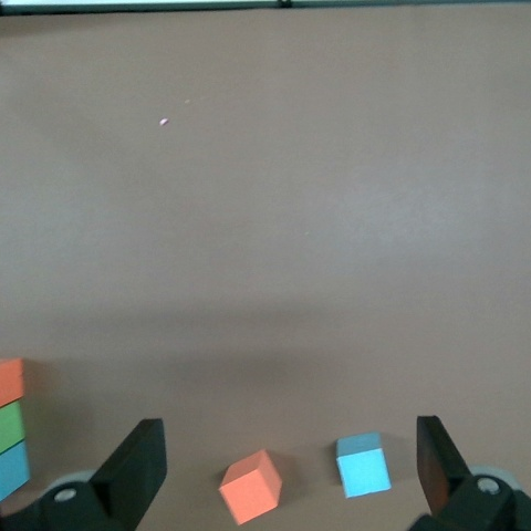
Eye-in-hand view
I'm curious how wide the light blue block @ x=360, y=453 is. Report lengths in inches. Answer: 2.4
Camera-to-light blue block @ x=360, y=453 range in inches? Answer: 22.8
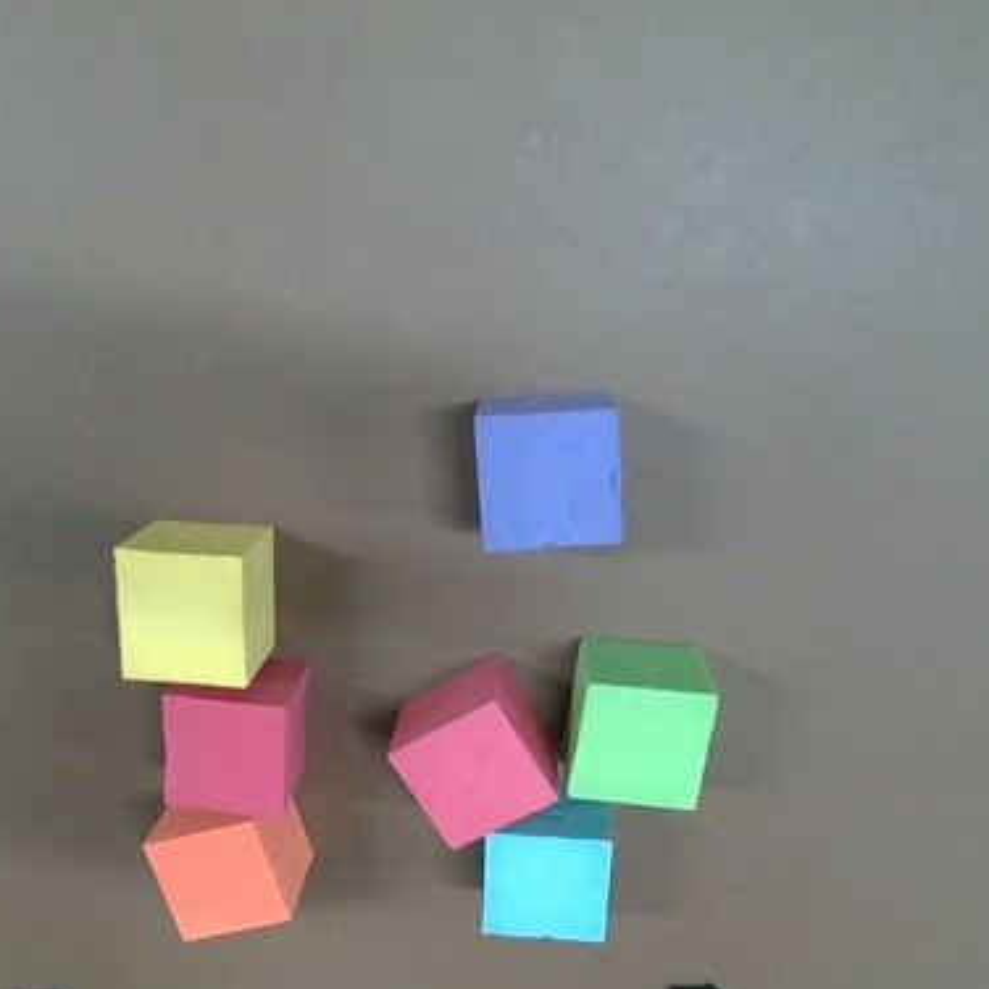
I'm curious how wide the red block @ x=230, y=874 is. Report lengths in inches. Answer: 3.0
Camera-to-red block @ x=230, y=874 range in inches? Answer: 19.8
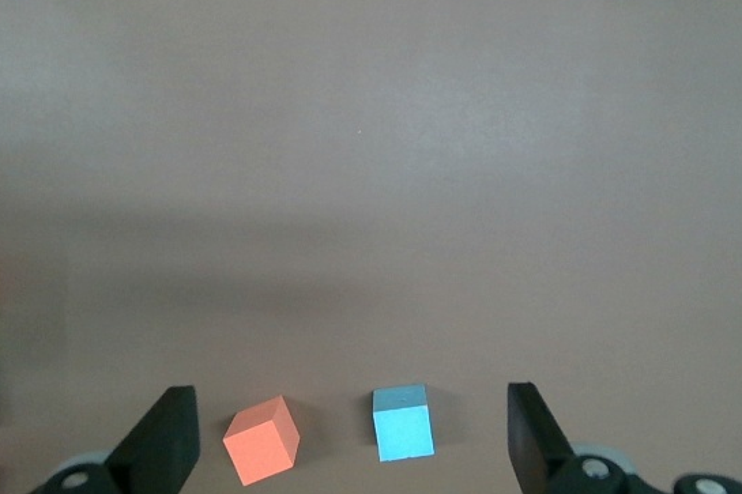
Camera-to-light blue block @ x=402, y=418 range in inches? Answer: 22.8
